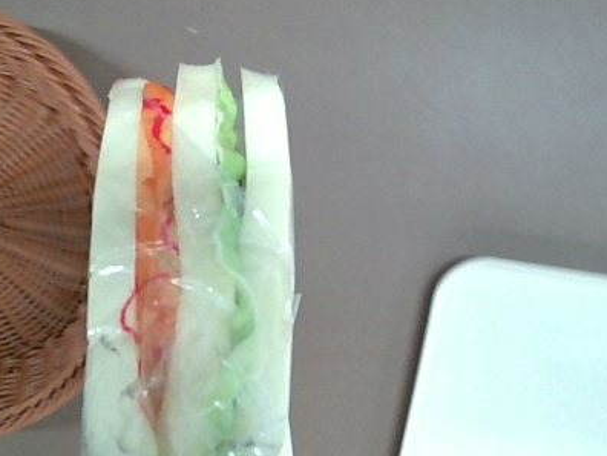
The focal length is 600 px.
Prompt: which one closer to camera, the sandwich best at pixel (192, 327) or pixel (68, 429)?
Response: The sandwich best at pixel (192, 327) is closest.

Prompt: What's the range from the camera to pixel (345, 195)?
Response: Depth: 413 millimetres.

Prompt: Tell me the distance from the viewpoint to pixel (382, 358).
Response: Looks like 432 millimetres.

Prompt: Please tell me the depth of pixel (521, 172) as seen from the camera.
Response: 412 millimetres.

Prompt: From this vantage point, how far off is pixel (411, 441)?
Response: Looks like 437 millimetres.

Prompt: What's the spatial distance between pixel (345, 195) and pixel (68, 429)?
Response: About 273 millimetres, straight-line.

